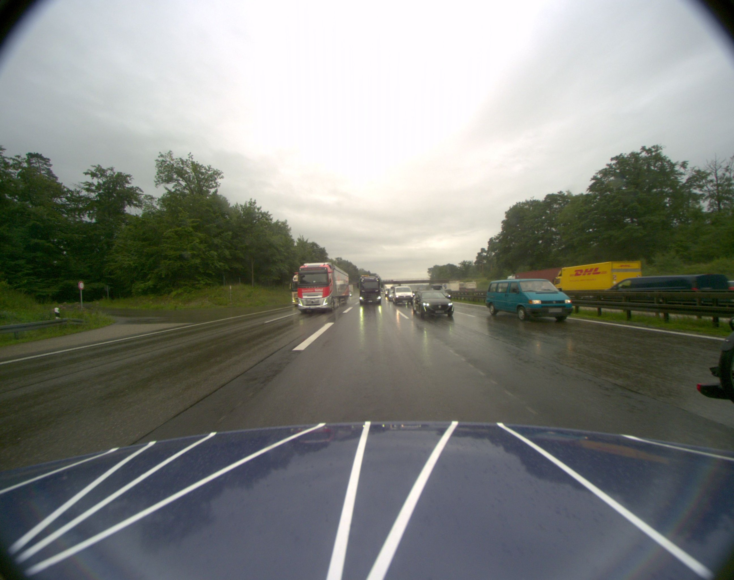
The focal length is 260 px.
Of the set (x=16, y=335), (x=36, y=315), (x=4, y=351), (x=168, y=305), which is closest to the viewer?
(x=4, y=351)

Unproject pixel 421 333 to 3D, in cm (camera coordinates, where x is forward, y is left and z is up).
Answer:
(943, -194, -149)

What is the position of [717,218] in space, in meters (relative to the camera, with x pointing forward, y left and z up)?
(50.58, -68.43, 14.59)

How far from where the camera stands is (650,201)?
44324mm

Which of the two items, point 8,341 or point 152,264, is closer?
point 8,341

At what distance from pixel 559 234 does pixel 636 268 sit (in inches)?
2211

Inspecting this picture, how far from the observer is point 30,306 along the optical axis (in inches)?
608

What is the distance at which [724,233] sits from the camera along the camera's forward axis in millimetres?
33736

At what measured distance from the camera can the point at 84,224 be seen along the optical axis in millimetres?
47754

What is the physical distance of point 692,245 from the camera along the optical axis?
3927cm

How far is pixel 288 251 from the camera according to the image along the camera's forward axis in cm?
5188

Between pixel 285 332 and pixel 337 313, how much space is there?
8.65 m

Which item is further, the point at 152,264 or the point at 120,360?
the point at 152,264

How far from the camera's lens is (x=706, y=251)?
35.8m

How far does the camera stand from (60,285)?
40.3 metres

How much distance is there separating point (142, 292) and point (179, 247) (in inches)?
340

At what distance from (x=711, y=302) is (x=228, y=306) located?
114 feet

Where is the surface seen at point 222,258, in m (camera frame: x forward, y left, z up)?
(35.51, 20.06, 4.65)

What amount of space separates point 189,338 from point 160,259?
2965cm

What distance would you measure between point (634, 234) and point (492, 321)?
47347 mm

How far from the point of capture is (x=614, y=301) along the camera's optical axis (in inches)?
509

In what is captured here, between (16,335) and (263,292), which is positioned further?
(263,292)

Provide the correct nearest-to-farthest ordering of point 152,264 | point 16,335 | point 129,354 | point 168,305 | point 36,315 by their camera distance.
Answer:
point 129,354, point 16,335, point 36,315, point 168,305, point 152,264
